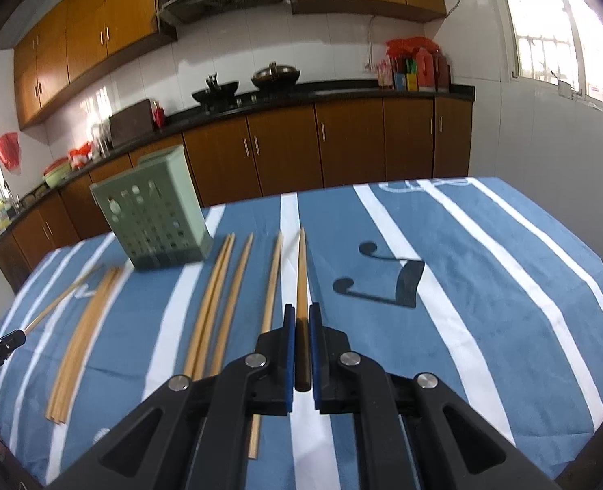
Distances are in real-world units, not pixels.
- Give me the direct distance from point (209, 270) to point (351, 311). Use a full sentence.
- In the real scene, point (209, 270) and point (351, 311) are separated by 7.0 inches, point to point.
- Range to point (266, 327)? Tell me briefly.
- The z-distance from the camera to point (266, 327) is 8.3 inches.
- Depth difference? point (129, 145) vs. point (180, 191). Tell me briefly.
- Relative to point (180, 191), point (129, 145) is further back by 38.4 inches.
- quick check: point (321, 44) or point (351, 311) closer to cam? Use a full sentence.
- For point (321, 44) versus point (351, 311), closer to the camera is point (351, 311).
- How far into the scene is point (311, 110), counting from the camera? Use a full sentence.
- The estimated depth of point (311, 110) from the camera is 48.9 inches.
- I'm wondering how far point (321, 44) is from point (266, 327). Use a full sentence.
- Point (321, 44) lies at a distance from point (266, 327) of about 79.5 inches.
